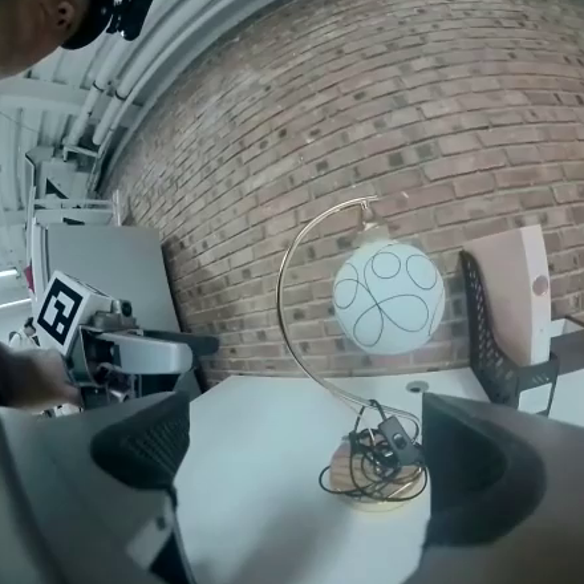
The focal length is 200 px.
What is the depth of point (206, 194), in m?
0.716
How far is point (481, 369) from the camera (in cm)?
35.6
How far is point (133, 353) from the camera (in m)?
0.145
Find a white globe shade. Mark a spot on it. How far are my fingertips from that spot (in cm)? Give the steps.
Where the fingertips would meet: at (290, 394), depth ≈ 10.7 cm
White globe shade: at (386, 290), depth ≈ 17.6 cm
Forward = object depth - fingertip depth = 17.6 - 10.7 = 6.9 cm
Right of the fingertips ≈ 8.4 cm
Down from the fingertips ≈ -6.2 cm
Total distance = √(forward² + right² + down²) = √(6.9² + 8.4² + (-6.2)²) = 12.5 cm
